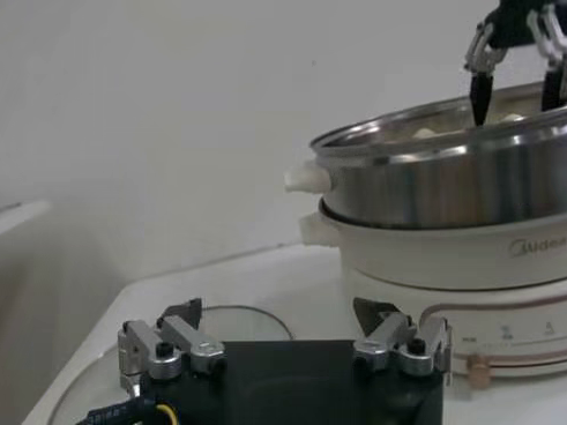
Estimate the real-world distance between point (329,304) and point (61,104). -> roughly 592 mm
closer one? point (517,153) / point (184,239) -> Should be point (517,153).
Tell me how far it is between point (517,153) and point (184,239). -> It comes to 613 mm.
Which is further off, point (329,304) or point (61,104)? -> Point (61,104) is further.
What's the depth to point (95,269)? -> Close to 756 mm.
